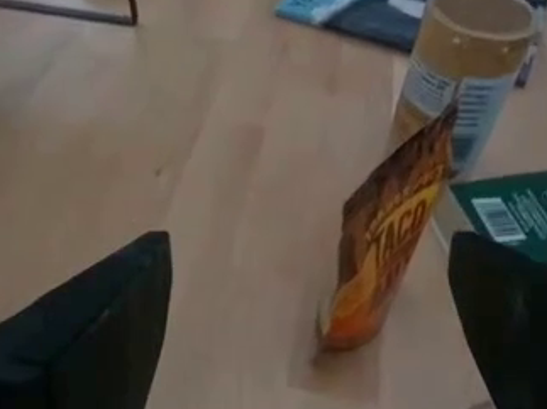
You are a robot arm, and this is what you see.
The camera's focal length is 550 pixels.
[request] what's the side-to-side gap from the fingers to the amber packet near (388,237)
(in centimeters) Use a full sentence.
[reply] The lateral offset of the amber packet near (388,237) from the gripper fingertips is 3.9cm to the right.
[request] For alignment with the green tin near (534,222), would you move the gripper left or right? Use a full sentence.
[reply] To line up with the green tin near (534,222), the gripper must shift right.
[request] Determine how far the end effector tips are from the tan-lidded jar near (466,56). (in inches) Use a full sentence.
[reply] Measured at the fingertips, my distance to the tan-lidded jar near (466,56) is 8.2in.
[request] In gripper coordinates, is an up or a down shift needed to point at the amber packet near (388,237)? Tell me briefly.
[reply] Move down.
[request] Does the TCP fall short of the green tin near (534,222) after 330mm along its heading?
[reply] No
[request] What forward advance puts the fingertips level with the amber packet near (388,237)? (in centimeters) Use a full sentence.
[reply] The gripper's remaining advance to be level with the amber packet near (388,237) is 9.9cm.
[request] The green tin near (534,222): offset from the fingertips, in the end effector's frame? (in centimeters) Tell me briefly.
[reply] Go 13.5cm to the right, 7.4cm down and 17.0cm forward.
